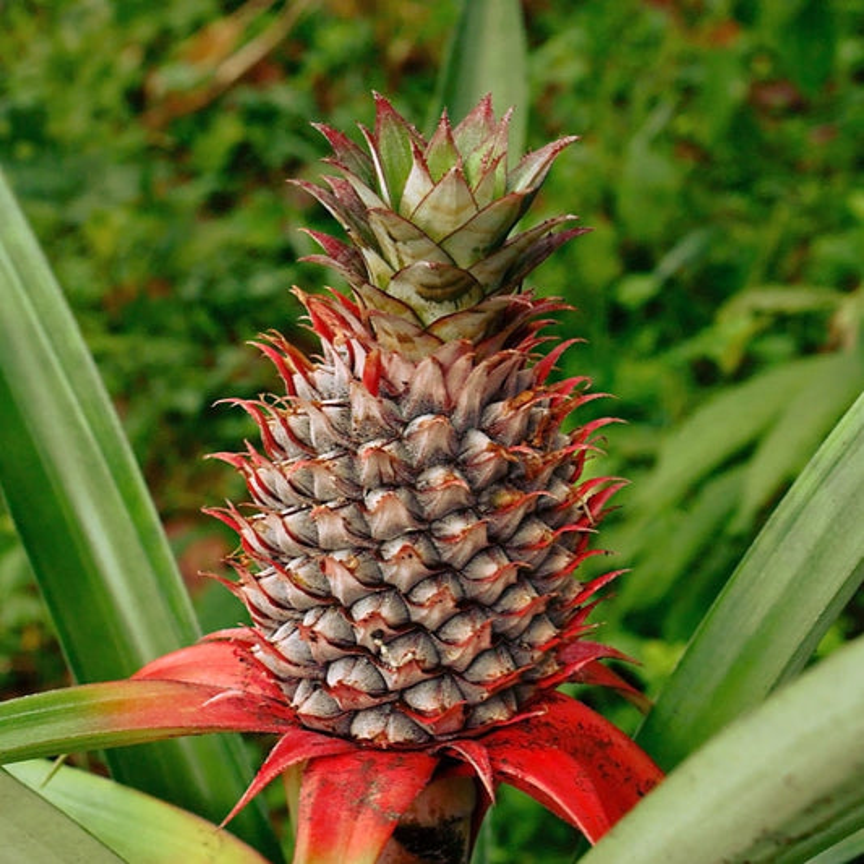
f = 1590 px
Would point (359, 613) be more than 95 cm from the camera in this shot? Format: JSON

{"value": false}

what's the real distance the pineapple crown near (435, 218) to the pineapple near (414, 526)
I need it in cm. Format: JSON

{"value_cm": 9.6}

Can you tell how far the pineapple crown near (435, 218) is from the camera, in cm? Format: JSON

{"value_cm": 49.0}

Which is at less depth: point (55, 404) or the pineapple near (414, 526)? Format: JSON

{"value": "pineapple near (414, 526)"}

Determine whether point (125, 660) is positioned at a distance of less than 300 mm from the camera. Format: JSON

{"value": false}

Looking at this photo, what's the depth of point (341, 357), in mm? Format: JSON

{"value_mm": 520}

